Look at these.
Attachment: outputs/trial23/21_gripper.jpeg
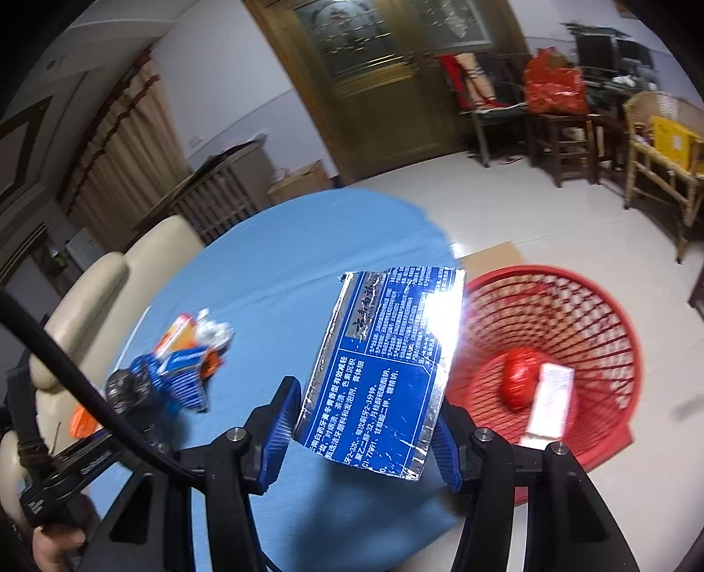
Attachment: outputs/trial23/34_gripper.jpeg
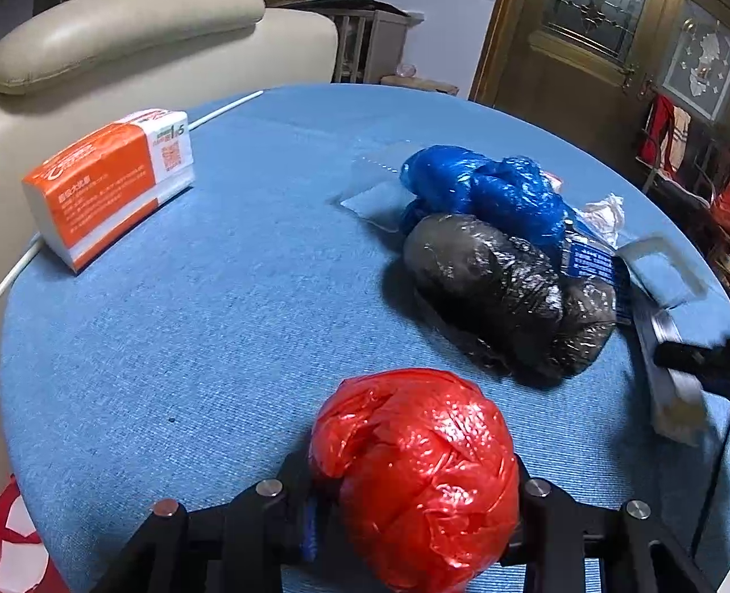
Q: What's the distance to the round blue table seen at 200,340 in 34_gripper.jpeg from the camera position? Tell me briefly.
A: 6.4 inches.
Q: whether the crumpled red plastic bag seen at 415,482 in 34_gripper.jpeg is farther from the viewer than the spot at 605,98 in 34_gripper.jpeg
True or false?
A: false
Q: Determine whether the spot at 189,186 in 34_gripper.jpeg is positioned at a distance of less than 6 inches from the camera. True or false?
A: false
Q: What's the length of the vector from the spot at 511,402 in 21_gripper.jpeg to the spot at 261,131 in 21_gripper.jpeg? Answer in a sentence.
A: My estimate is 108.8 inches.
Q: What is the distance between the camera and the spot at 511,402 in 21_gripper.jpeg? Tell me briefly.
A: Maybe 11.2 inches.
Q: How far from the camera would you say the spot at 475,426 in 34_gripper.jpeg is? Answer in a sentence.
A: It's about 3.1 inches away.
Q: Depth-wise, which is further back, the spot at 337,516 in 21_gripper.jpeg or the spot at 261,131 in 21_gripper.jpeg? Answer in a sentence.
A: The farther one is the spot at 261,131 in 21_gripper.jpeg.
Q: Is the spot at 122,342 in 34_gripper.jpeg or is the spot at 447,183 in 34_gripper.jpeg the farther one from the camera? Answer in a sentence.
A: I'd go with the spot at 447,183 in 34_gripper.jpeg.
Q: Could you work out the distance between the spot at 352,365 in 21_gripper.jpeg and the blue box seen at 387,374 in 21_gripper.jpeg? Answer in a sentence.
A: It comes to 0.6 inches.
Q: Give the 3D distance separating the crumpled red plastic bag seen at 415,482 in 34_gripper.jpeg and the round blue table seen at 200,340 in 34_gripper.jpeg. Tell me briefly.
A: ~5.4 inches
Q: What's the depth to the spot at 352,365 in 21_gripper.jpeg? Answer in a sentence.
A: It's 4.2 inches away.
